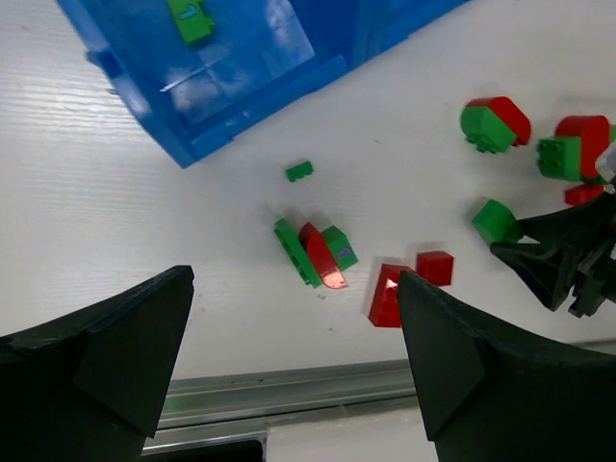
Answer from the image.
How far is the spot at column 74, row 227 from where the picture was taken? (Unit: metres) The depth is 0.304m.
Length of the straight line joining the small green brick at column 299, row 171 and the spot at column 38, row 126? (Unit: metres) About 0.203m.
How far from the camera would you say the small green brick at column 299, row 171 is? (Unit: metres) It's about 0.334m away.
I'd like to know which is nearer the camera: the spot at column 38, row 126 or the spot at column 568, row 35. That would be the spot at column 38, row 126.
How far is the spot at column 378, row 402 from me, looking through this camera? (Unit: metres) 0.451m or so.
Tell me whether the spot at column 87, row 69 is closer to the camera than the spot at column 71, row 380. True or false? false
